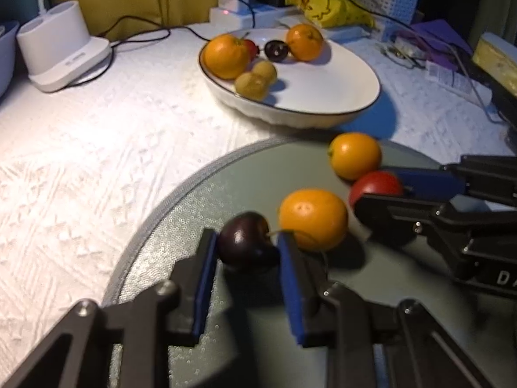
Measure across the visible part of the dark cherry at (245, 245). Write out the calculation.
Real size ≈ 2.5 cm
Endpoints: (234, 216), (254, 269)
Size in pixels = √((254 - 234)² + (269 - 216)²) = 57 px
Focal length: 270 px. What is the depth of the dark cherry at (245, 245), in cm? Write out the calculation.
Distance = focal length × real size / size in pixels = 270 × 2.5 / 57 = 11.8 cm
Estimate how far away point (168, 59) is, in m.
0.288
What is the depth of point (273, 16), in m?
0.367
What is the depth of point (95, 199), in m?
0.156
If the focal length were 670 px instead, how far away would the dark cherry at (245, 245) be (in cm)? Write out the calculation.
Distance = focal length × real size / size in pixels = 670 × 2.5 / 57 = 29.4 cm
